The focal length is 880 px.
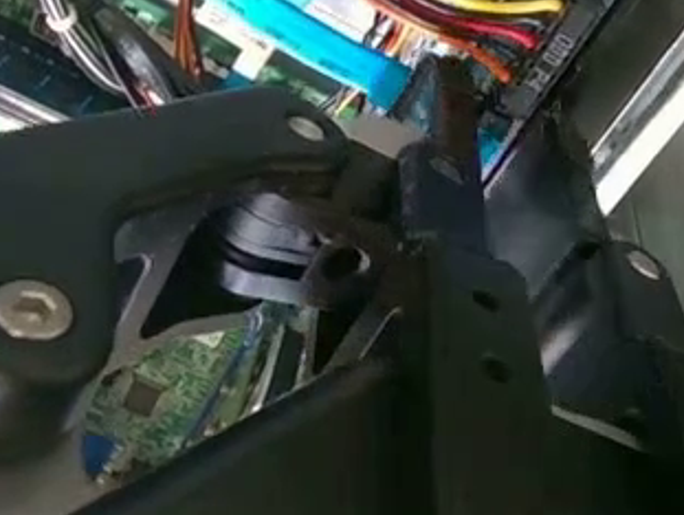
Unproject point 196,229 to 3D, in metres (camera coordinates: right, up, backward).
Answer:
(-0.016, 0.003, -0.102)

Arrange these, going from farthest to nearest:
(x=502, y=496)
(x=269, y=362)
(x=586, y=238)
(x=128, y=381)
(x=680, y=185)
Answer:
(x=128, y=381) > (x=269, y=362) > (x=680, y=185) > (x=586, y=238) > (x=502, y=496)

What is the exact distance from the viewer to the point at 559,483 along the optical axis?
72 mm

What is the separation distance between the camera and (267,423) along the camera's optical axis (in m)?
0.075

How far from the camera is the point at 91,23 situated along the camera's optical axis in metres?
0.242

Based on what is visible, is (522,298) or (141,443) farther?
(141,443)

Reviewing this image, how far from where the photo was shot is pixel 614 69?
14.6 centimetres

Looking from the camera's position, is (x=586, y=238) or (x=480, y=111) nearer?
(x=586, y=238)

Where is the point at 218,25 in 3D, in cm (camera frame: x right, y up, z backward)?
(-3.6, 6.8, -25.7)

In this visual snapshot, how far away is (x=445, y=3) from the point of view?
0.466ft

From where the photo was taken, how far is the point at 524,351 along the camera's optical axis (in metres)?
0.086

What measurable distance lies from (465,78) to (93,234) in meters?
0.082

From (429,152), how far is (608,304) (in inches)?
1.24

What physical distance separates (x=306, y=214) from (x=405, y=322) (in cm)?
2.1

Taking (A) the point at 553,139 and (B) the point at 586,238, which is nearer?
(B) the point at 586,238

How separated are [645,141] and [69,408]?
0.376 ft

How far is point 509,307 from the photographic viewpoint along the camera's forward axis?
0.091 metres

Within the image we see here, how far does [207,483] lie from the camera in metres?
0.068

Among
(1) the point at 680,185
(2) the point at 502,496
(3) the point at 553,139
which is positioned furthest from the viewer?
(1) the point at 680,185

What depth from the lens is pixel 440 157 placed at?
4.71 inches

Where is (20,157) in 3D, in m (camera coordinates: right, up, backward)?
(-0.030, 0.010, -0.085)

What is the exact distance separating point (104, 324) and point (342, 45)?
10.0 cm
